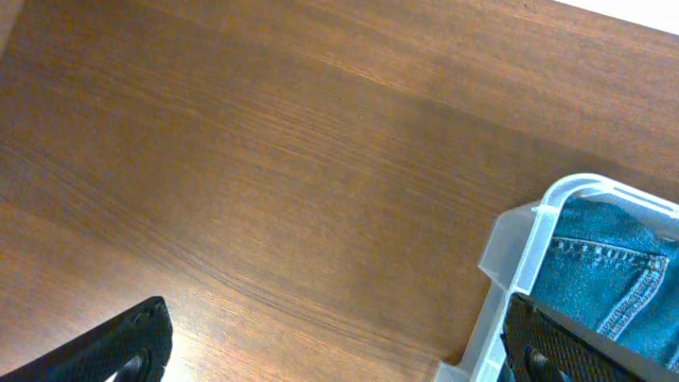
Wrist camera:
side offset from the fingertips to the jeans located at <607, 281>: 6.8 inches to the right.
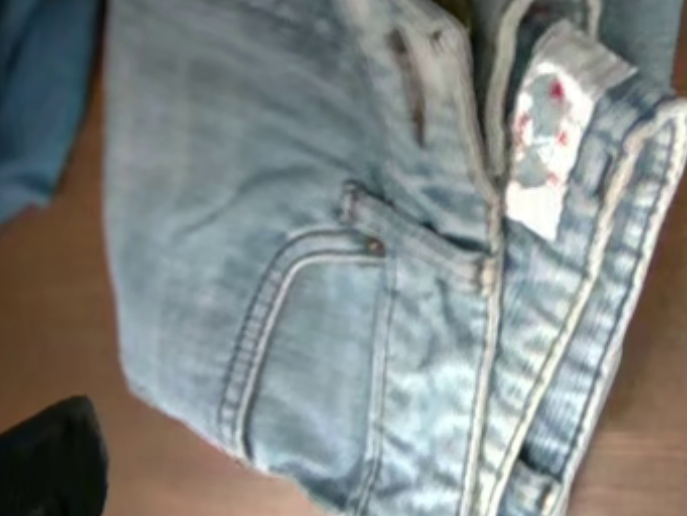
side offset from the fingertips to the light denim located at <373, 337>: 0.6 inches to the left.
